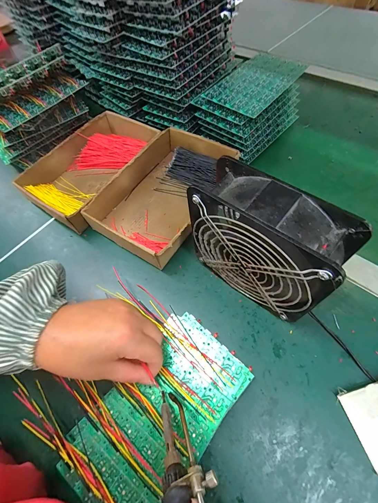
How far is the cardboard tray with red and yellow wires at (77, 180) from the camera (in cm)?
43.1
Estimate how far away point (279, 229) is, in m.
0.234
